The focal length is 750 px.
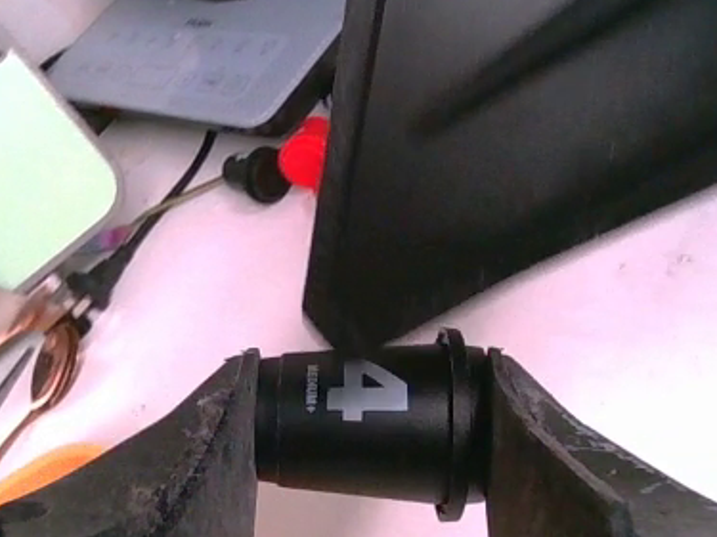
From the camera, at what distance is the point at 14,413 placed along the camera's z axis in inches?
17.84

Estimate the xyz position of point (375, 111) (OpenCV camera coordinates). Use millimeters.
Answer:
(2, -21, 100)

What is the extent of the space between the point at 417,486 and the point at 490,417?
1.9 cm

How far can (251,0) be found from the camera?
1.839ft

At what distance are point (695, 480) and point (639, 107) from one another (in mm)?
237

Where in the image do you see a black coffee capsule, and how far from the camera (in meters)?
(368, 417), 0.136 meters

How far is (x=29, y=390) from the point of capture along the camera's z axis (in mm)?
461

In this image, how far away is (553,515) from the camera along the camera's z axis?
0.094 meters

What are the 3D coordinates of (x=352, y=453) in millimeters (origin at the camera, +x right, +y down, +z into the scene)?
(-1, 34, 136)

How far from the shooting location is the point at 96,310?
48.1 centimetres

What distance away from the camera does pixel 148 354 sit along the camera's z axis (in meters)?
0.441

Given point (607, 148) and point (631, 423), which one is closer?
point (607, 148)

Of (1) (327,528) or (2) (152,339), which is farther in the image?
(2) (152,339)

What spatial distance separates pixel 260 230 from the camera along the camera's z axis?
473 mm

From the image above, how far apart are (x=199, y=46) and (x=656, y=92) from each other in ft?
1.646

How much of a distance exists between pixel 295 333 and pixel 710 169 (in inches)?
12.90

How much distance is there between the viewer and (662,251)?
0.355 m

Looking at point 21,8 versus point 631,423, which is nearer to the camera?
point 631,423
